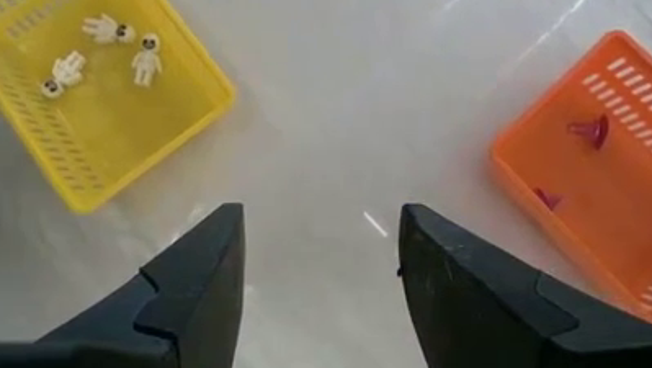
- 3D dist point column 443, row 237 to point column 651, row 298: 0.321 meters.
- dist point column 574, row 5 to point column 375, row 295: 0.245 meters.
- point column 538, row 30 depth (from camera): 0.374 meters.
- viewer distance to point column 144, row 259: 0.340 meters.
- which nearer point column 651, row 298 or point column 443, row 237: Point column 443, row 237.
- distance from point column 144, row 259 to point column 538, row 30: 0.309 meters.
